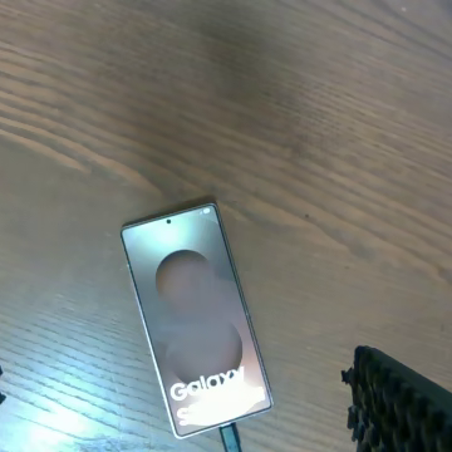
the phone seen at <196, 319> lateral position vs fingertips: Right by 12 millimetres
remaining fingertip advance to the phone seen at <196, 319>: 177 millimetres
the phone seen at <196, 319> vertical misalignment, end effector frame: Down by 128 millimetres
